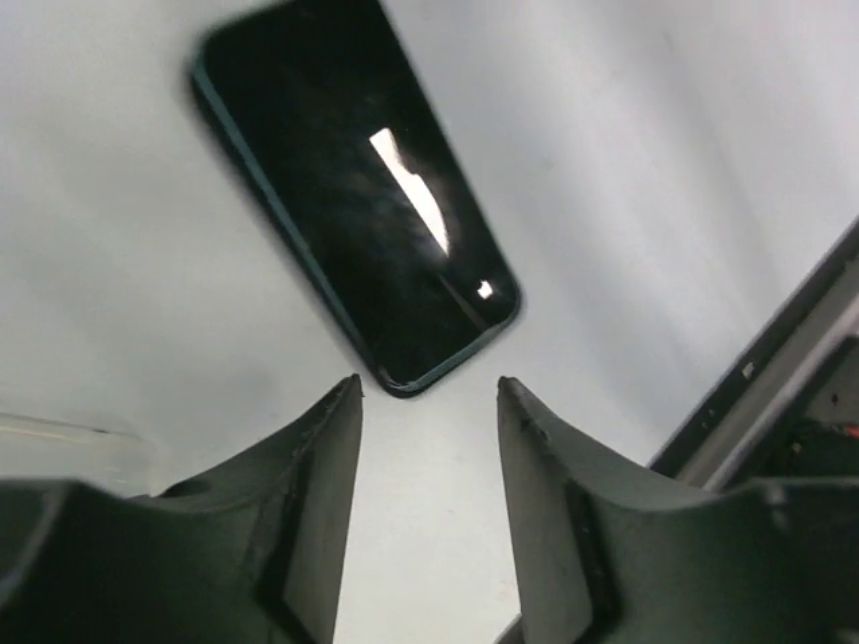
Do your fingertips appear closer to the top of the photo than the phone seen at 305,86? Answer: No.
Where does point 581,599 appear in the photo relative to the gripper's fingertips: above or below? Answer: Point 581,599 appears below the gripper's fingertips in the photo.
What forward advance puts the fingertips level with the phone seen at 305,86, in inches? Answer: 4.3 in from the fingertips.
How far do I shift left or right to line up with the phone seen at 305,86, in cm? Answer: Just about 4.5 cm to the left.
